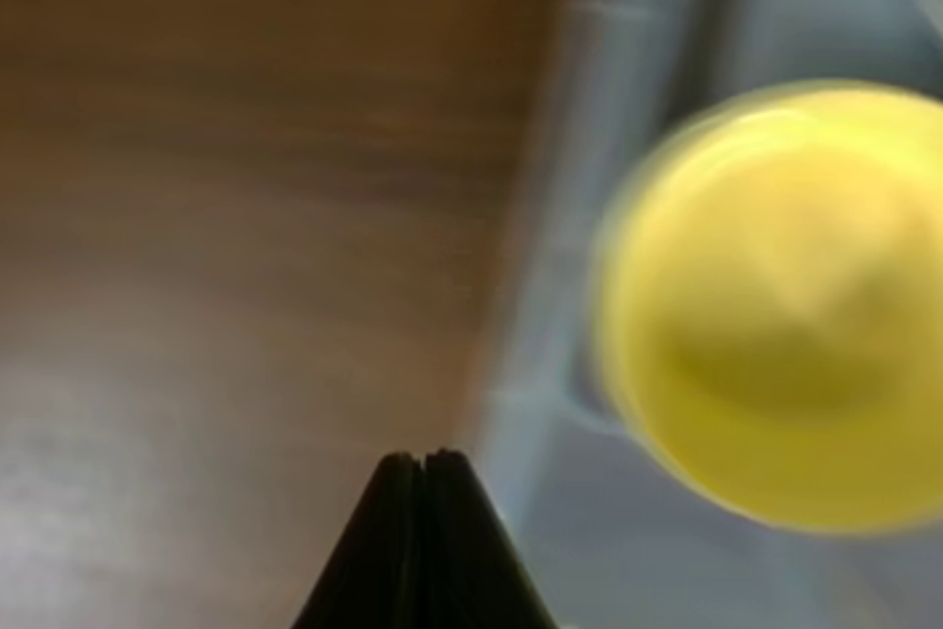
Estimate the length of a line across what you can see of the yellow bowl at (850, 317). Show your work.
Actual size ≈ 13.4 cm
Opposite edges: (847, 84), (847, 531)
Size in the image = 531 − 84 = 447 px
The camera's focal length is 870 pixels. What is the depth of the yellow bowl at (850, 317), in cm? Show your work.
Distance = focal length × actual size / size in the image = 870 × 13.4 / 447 = 26.1 cm
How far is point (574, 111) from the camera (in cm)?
30.4
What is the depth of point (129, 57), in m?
0.334
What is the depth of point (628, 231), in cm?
28.3
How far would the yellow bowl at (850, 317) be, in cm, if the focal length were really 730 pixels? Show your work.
Distance = focal length × actual size / size in the image = 730 × 13.4 / 447 = 21.9 cm
